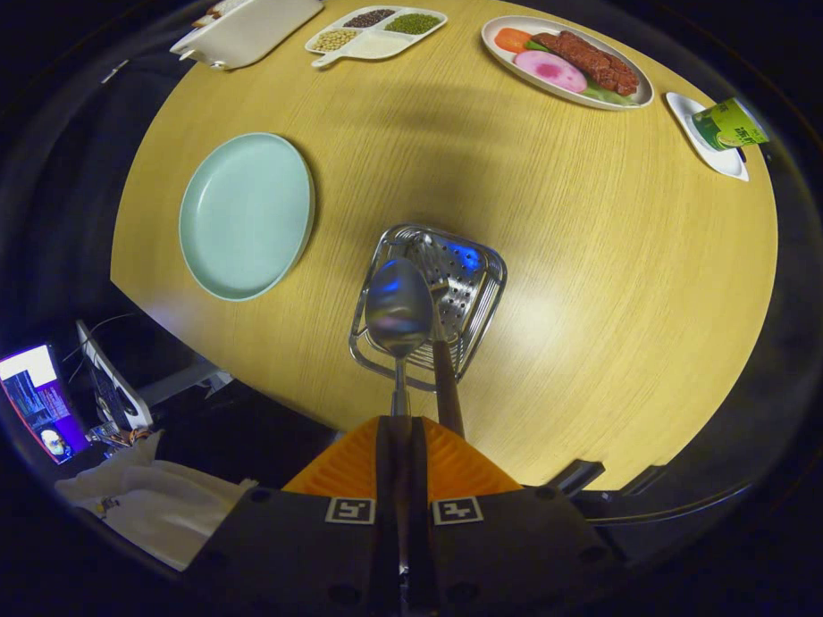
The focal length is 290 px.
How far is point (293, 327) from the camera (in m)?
0.296
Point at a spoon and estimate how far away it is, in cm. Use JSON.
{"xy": [399, 303], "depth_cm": 14.5}
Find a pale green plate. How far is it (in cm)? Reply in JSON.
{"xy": [248, 198], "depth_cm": 27.0}
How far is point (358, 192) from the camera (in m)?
0.252
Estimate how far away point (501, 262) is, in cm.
23.2
